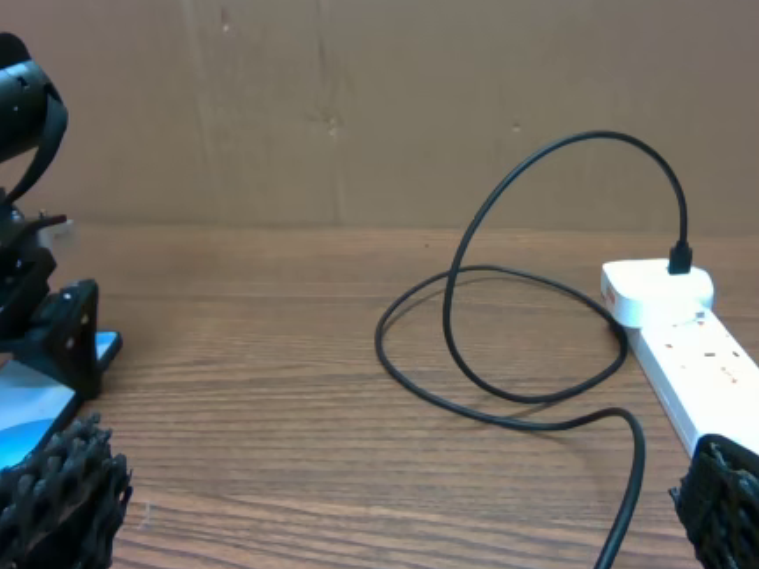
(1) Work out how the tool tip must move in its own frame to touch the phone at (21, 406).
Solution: The gripper should go 261 millimeters left, 178 millimeters down and 225 millimeters forward.
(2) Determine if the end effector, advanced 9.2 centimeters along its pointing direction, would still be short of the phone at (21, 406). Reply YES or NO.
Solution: YES
